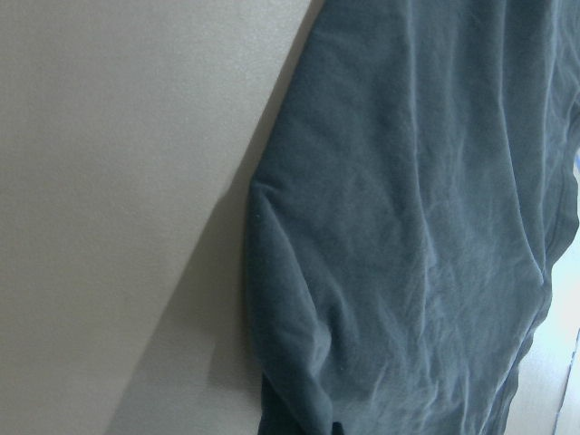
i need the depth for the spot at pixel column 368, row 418 roughly 238 mm
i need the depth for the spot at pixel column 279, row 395 roughly 151 mm
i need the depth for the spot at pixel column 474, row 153 roughly 286 mm
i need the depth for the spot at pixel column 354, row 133 roughly 200 mm
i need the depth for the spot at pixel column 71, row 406 roughly 139 mm
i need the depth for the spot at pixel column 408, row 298 roughly 239 mm
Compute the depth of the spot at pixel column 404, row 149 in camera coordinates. roughly 218 mm
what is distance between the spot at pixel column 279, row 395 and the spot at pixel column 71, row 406 roughly 70 mm
